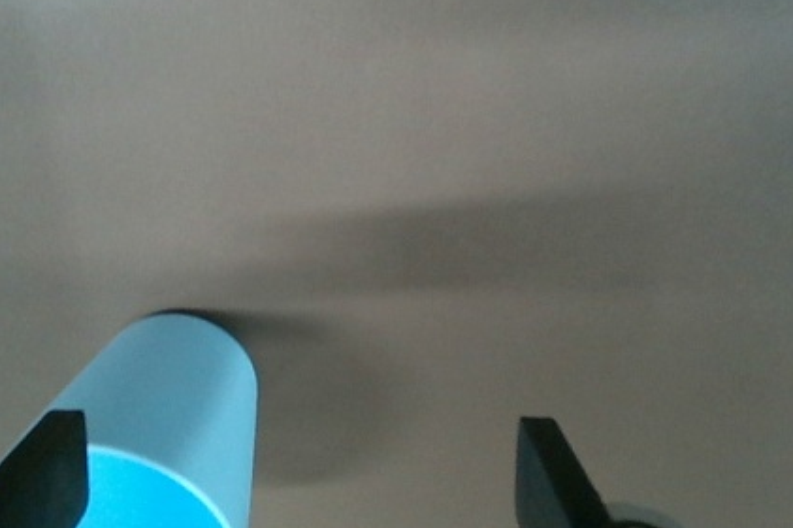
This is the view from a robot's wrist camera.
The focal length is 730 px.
<question>How far left or right should I steer the arm to line up with the light-blue cup located at (x=174, y=419) (cm)? Roughly is fine. Say it as you would aloud.</question>
<answer>four centimetres to the left</answer>
<question>Is the light-blue cup located at (x=174, y=419) still farther away than 6 centimetres along the line the tool tip is pointing? (Y/N)</question>
<answer>N</answer>
